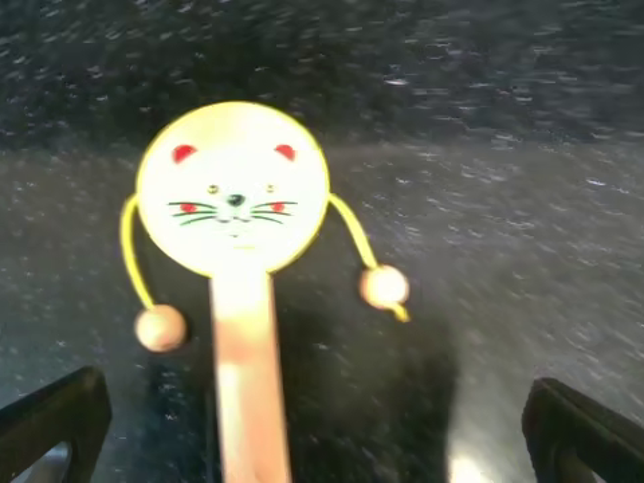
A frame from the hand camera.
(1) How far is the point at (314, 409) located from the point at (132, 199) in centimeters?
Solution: roughly 7.8 cm
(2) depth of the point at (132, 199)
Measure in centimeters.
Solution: roughly 12.5 cm
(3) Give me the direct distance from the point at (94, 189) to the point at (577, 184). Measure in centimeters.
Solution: roughly 14.7 cm
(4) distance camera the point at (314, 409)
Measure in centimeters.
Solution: roughly 11.9 cm
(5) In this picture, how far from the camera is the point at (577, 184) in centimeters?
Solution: roughly 13.8 cm
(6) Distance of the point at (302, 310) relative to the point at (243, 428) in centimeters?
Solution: roughly 3.5 cm
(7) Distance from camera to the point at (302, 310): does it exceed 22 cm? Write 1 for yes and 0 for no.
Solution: 0
